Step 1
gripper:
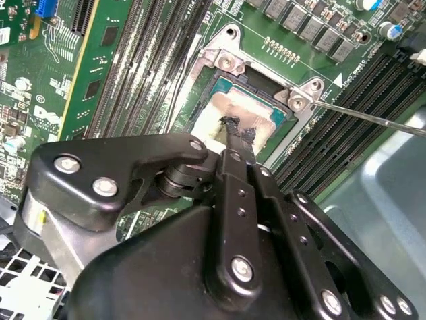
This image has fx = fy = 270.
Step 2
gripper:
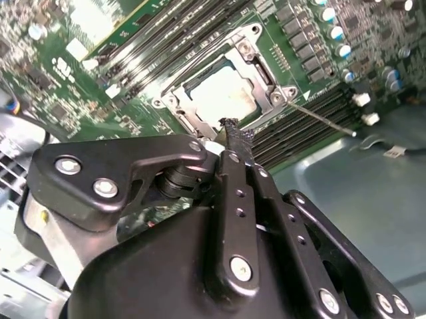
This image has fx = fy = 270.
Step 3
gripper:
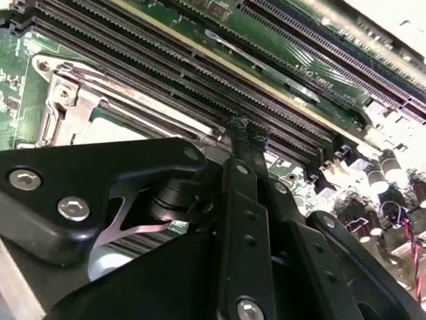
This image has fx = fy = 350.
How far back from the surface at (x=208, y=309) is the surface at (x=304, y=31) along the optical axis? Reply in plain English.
That's about 5.4cm.

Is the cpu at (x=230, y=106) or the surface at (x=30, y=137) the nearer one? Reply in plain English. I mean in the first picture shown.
The cpu at (x=230, y=106) is the nearer one.

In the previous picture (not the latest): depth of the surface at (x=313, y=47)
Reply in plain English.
It's about 19.1cm away.

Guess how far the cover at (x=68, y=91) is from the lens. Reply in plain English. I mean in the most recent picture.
That's 14.8cm.

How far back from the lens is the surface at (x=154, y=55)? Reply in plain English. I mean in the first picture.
I'd estimate 14.2cm.

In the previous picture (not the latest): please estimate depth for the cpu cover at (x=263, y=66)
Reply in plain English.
Close to 19.6cm.

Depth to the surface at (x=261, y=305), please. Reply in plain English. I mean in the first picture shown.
That's 6.4cm.

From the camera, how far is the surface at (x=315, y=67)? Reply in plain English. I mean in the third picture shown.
The depth is 13.7cm.

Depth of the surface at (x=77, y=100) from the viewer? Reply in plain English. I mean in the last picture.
15.0cm from the camera.

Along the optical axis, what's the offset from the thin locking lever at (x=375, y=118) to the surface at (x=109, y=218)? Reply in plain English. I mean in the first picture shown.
Close to -4.1cm.

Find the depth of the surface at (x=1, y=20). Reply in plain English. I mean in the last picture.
About 11.9cm.

